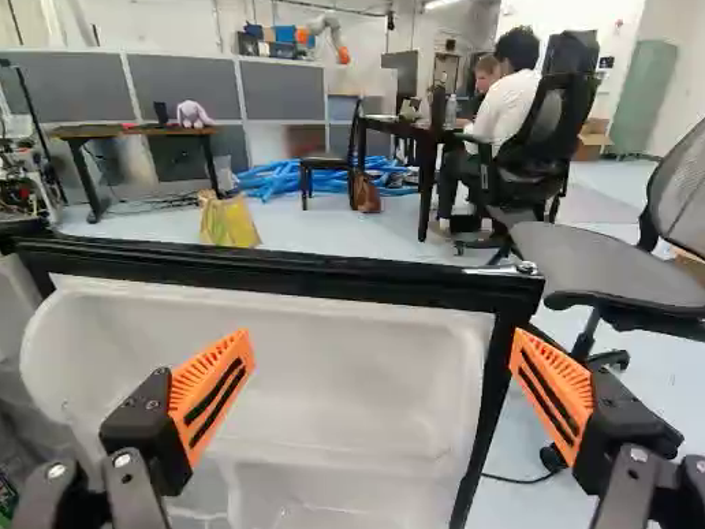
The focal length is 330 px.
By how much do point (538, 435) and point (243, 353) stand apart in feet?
3.782

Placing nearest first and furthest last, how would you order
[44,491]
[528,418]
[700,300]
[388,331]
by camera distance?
[44,491] < [388,331] < [700,300] < [528,418]

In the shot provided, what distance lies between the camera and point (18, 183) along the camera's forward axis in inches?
94.26

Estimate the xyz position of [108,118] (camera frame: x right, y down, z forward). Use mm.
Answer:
(-1995, -1202, 2860)

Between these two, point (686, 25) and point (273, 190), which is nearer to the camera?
point (273, 190)

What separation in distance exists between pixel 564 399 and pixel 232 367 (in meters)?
0.147

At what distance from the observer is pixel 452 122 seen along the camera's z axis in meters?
2.072

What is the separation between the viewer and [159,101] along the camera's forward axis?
2998 millimetres

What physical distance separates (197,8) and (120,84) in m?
4.925

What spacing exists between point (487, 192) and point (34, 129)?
3.232 m

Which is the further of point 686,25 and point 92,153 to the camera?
point 686,25

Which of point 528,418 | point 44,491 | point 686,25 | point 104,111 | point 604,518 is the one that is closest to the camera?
point 604,518

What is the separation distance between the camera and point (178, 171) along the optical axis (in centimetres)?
316.0

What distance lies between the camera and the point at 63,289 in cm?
31.7

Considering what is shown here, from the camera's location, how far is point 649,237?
1002 mm

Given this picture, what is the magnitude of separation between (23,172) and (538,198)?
3.395m

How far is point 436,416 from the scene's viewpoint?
29.7 cm

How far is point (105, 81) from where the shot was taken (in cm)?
276.6

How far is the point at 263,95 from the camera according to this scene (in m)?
3.376

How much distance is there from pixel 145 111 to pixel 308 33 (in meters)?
1.847

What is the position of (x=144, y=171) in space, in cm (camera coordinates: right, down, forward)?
(-185.2, -82.9, 310.2)

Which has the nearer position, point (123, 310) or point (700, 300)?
point (123, 310)

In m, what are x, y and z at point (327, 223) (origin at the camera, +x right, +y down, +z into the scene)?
(-0.197, -0.333, 2.725)
